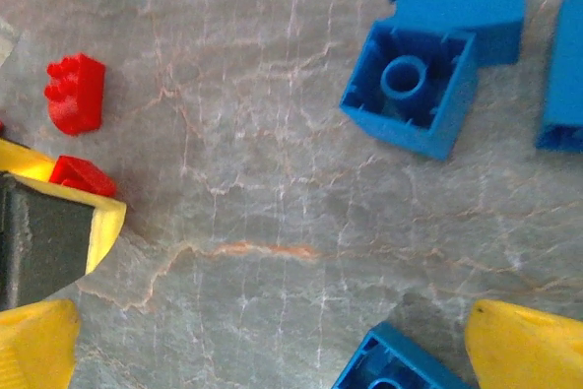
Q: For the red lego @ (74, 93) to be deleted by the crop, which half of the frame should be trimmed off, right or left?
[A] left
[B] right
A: [A] left
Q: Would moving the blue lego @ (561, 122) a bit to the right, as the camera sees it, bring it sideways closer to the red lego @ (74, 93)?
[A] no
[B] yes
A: [A] no
